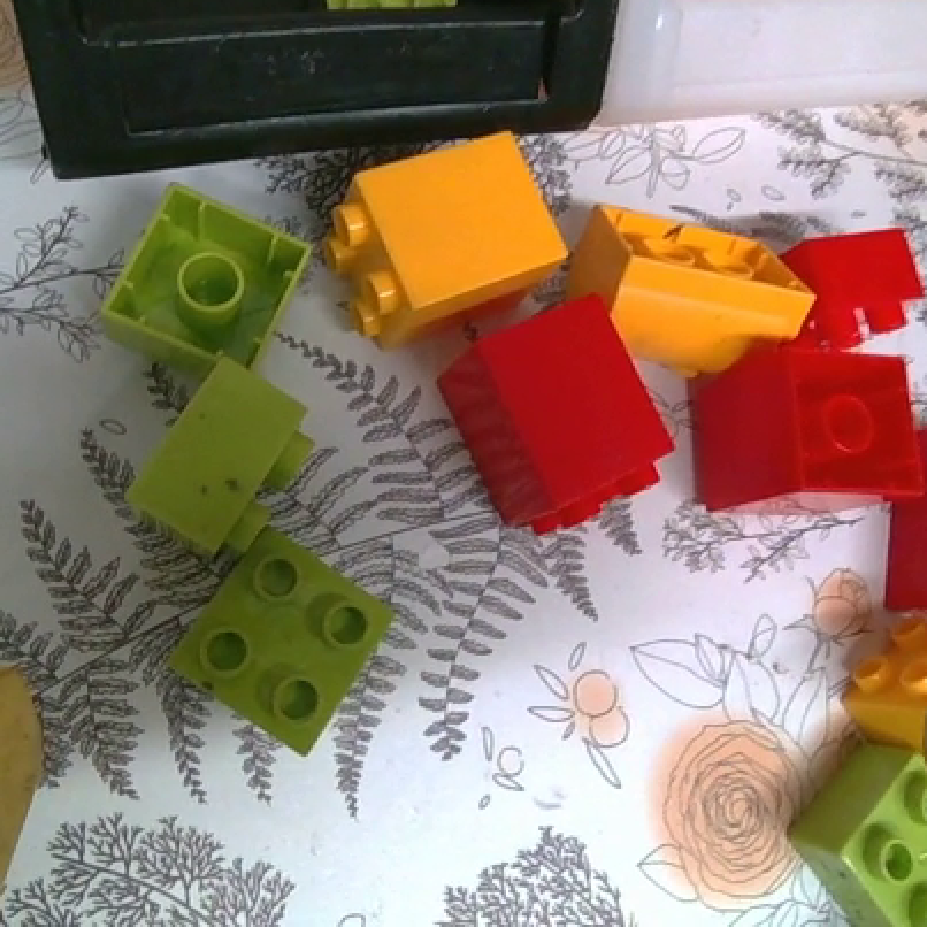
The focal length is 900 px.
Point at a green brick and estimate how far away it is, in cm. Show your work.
Pixel: (284, 640)
Edges: (234, 710), (330, 569)
Span in the image = sqrt((330 - 234)**2 + (710 - 569)**2) = 171 px
True span ~ 3.1 cm
Distance from the camera = focal length * true span / span in the image = 900 * 3.1 / 171 = 16.3 cm
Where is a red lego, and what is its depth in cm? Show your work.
Pixel: (550, 403)
Edges: (510, 327), (600, 506)
Span in the image = sqrt((600 - 510)**2 + (506 - 327)**2) = 200 px
True span ~ 4.3 cm
Distance from the camera = focal length * true span / span in the image = 900 * 4.3 / 200 = 19.4 cm
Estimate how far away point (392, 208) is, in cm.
18.6
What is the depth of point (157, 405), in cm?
19.3
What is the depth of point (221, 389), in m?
0.17
